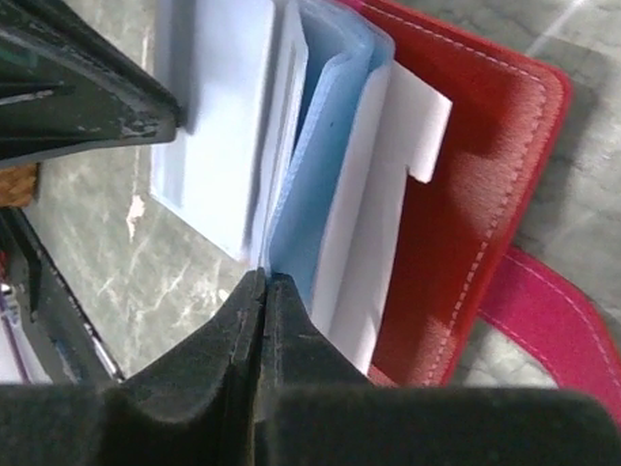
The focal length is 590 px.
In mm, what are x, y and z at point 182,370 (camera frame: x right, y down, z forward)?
(-19, 20, 85)

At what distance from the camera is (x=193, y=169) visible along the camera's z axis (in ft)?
0.690

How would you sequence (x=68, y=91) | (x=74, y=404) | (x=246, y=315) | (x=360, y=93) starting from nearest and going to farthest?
(x=74, y=404)
(x=246, y=315)
(x=360, y=93)
(x=68, y=91)

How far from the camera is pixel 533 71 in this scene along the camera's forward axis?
120 mm

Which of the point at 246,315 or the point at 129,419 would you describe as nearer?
the point at 129,419

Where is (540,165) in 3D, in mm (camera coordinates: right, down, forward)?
(48, -14, 124)

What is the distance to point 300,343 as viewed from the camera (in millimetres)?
97

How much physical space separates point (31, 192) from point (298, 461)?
43.9 cm

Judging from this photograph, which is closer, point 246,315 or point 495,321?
point 246,315

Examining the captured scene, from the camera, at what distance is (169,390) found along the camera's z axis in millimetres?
76

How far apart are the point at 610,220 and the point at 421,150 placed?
1.67 inches

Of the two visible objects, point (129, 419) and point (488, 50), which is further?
point (488, 50)

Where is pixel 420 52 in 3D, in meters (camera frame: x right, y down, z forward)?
(0.025, -0.042, 0.137)

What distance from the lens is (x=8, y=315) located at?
57.5cm

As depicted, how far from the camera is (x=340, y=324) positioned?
0.167 meters

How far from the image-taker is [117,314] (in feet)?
1.147

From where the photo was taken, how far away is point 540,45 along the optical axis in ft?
0.400

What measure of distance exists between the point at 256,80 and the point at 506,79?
7.7 cm

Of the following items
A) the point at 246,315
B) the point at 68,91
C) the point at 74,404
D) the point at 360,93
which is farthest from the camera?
the point at 68,91

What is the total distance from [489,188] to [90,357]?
0.351m

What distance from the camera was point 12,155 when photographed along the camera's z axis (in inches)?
7.50

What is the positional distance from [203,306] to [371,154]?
0.465ft
